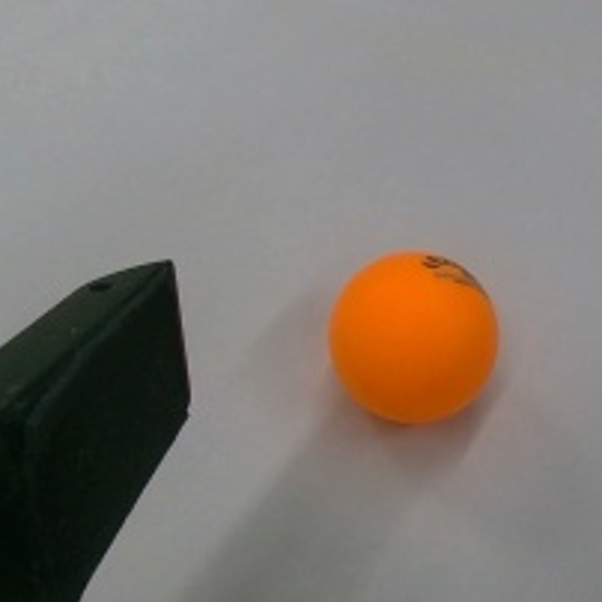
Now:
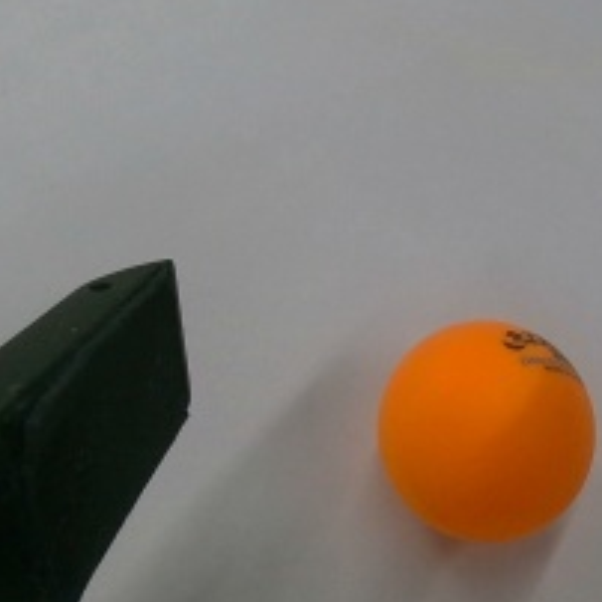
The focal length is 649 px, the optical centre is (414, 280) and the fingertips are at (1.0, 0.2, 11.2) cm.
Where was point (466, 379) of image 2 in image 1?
[394, 291]
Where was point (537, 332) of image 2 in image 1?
[453, 260]
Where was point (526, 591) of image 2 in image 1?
[448, 468]
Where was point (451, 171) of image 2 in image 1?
[402, 153]
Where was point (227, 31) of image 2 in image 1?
[211, 34]
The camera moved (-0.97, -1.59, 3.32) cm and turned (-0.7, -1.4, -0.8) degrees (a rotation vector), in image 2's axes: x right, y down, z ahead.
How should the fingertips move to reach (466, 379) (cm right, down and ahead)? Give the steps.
In image 1: (394, 291)
Lens distortion: small
With the camera's turn undone = (394, 291) rotated by (0.7, 1.4, 0.8) degrees = (410, 283)
Parallax in y = 283 − 379 = -96 px
Pixels from centre = 283 − 280 = 3 px
Depth = (focal length × move down − pixels from centre × move ahead) ÷ parallax = (649 × (-1.59) − 3 × 3.32) ÷ (-96) = (-1031.91 − 9.96) ÷ (-96) = -1041.87 ÷ (-96) = 10.9 cm
Right of the camera = (x − centre x) × depth ÷ focal length = (466 − 414) × 10.9 ÷ 649 = 0.9 cm
Down from the camera = (y − centre y) × depth ÷ focal length = (379 − 280) × 10.9 ÷ 649 = 1.7 cm
Offset = (right, down, depth) − fingertips = (0.9, 1.7, 10.9) − (1.0, 0.2, 11.2) = (-0.1, 1.5, -0.3) cm
Is that point where the fingertips would close? maybe
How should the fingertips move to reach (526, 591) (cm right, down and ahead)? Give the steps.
In image 1: (448, 468)
Lens distortion: small
With the camera's turn undone = (448, 468) rotated by (0.7, 1.4, 0.8) degrees = (461, 460)
Parallax in y = 460 − 591 = -131 px
Pixels from centre = 460 − 280 = 180 px
Depth = (focal length × move down − pixels from centre × move ahead) ÷ parallax = (649 × (-1.59) − 180 × 3.32) ÷ (-131) = (-1031.91 − 597.6) ÷ (-131) = -1629.51 ÷ (-131) = 12.4 cm
Right of the camera = (x − centre x) × depth ÷ focal length = (526 − 414) × 12.4 ÷ 649 = 2.1 cm
Down from the camera = (y − centre y) × depth ÷ focal length = (591 − 280) × 12.4 ÷ 649 = 5.9 cm
Offset = (right, down, depth) − fingertips = (2.1, 5.9, 12.4) − (1.0, 0.2, 11.2) = (1.1, 5.7, 1.2) cm
Is that point where the fingertips would close? no
